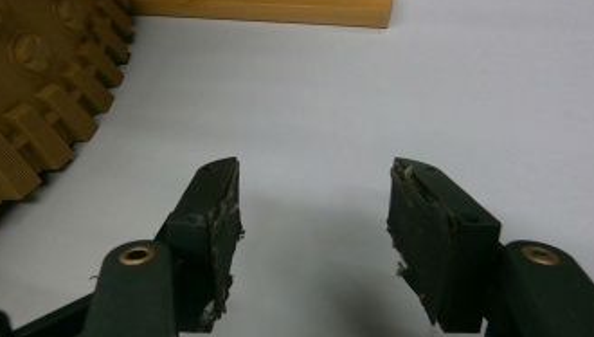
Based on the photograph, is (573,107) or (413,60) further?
(413,60)

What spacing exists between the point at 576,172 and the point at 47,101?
0.644 feet

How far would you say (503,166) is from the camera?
143 millimetres

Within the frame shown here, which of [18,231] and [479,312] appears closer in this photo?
[479,312]

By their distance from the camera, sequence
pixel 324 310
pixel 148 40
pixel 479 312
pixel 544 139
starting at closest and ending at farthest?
pixel 479 312
pixel 324 310
pixel 544 139
pixel 148 40

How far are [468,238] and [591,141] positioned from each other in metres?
0.11

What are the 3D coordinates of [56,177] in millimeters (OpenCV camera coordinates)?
(-103, 4, 162)

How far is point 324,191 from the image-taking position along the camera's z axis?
14.5 centimetres

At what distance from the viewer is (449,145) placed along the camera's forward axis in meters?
0.15

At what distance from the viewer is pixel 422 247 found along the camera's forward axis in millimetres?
81

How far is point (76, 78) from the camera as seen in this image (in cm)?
16.0

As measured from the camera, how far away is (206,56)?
19.8 cm

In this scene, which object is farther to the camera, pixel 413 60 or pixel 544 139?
pixel 413 60

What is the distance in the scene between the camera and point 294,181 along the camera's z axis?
149 mm

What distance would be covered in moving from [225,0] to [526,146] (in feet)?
0.53

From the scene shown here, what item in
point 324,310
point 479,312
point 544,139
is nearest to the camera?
point 479,312

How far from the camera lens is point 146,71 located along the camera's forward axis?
0.646 ft

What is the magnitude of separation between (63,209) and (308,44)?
0.439 feet

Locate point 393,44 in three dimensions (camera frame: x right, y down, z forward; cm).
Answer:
(4.6, -6.0, 18.9)

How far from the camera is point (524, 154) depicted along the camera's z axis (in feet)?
0.48

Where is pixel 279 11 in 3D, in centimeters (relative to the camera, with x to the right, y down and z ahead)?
(-0.9, -8.2, 20.4)

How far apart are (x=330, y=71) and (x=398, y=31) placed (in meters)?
0.04
